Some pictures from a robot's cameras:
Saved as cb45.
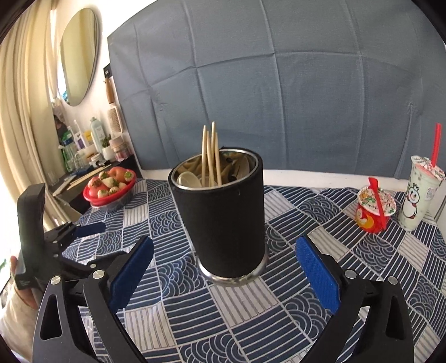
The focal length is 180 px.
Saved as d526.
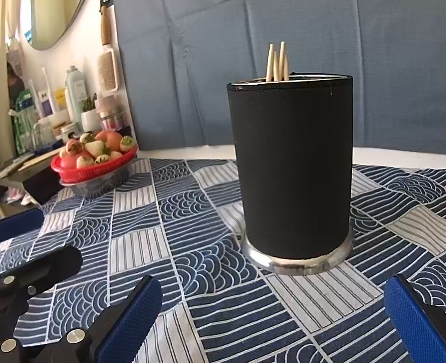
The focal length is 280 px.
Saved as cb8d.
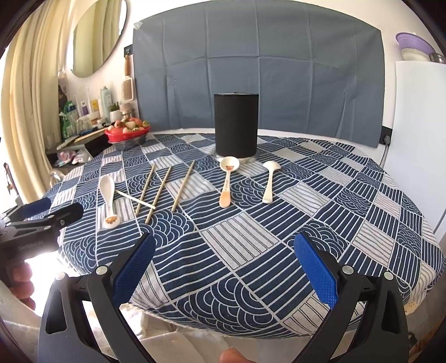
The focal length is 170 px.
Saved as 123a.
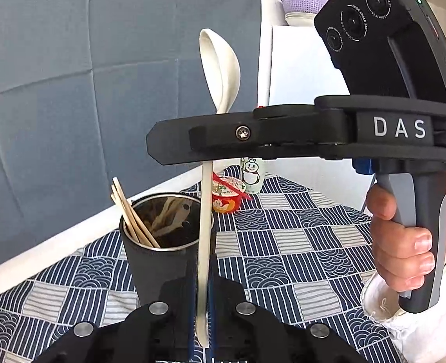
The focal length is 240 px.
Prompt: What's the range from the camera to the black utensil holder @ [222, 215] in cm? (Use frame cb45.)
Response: 16 centimeters

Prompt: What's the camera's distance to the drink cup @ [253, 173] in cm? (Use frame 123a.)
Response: 58 centimeters

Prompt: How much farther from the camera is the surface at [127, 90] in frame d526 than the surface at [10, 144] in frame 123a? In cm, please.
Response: 41 centimeters

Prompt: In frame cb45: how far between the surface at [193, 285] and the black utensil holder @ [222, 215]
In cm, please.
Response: 15 centimeters

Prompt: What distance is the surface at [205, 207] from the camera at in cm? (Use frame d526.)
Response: 37 centimeters

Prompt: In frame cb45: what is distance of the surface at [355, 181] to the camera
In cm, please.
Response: 36 centimeters

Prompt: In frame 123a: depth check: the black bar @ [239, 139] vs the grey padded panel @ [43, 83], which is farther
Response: the grey padded panel

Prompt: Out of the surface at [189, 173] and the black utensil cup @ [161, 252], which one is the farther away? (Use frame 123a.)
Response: the surface at [189, 173]

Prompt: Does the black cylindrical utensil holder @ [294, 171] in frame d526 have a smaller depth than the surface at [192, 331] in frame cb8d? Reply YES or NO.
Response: NO

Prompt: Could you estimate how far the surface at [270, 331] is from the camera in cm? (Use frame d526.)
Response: 18 centimeters

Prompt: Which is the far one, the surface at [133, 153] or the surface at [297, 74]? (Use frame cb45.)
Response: the surface at [133, 153]

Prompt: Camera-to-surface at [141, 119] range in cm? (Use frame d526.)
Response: 70 centimeters

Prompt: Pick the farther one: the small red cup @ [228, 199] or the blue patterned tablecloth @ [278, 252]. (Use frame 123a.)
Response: the small red cup

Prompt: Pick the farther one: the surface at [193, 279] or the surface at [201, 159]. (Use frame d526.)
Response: the surface at [201, 159]

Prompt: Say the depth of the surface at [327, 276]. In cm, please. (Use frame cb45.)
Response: 7 centimeters

